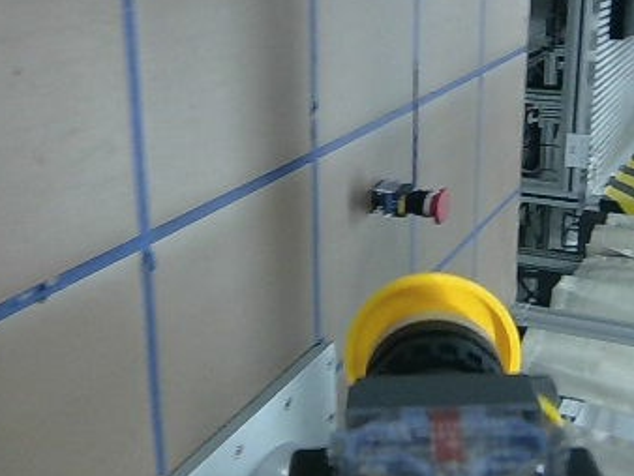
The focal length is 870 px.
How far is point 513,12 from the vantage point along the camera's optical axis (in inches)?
51.65

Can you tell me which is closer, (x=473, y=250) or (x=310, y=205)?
(x=310, y=205)

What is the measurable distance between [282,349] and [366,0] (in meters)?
0.352

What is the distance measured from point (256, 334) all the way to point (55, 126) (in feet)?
0.994

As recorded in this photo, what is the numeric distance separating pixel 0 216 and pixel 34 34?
0.104m

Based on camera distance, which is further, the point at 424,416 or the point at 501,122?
the point at 501,122

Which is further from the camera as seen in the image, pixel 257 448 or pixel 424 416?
pixel 257 448

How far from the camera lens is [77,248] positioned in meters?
0.555

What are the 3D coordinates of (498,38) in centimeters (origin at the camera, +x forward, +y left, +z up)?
(126.1, -26.8, 29.6)

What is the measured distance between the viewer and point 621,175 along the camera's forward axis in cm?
228.2

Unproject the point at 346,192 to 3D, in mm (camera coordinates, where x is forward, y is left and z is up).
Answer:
(883, -30, 47)

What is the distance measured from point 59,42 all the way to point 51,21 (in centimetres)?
1.3

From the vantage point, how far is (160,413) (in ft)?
2.163

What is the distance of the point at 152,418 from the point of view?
0.653 m

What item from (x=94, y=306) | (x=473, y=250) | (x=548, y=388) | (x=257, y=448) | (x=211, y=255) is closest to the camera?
(x=548, y=388)

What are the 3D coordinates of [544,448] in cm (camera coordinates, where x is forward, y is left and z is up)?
(13.8, -3.6, -3.3)

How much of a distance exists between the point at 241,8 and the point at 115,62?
0.483 feet

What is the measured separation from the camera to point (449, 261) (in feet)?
3.965

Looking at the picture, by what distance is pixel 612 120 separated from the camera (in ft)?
7.421

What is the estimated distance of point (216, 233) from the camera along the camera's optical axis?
2.256 ft

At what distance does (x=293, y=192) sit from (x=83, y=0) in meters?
0.306

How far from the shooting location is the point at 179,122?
0.625 metres

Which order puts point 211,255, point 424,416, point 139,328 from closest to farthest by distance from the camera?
point 424,416 < point 139,328 < point 211,255
